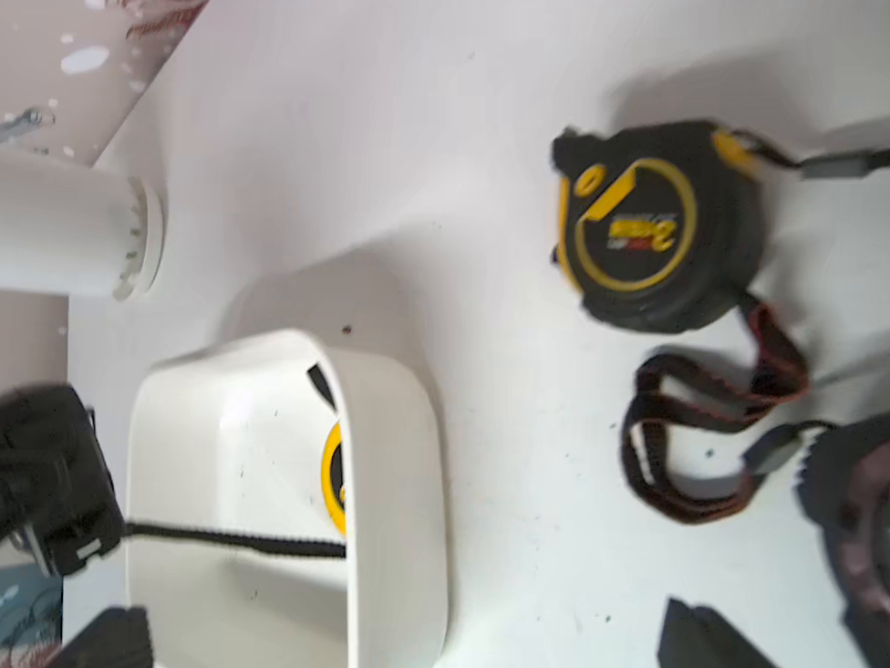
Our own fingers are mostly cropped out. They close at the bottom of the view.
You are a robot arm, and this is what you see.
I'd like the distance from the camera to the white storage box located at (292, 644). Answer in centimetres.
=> approximately 34.8 centimeters
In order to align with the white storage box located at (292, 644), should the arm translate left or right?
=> left
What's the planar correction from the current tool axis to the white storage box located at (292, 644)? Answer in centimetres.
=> left by 6.4 centimeters / down by 23.7 centimeters
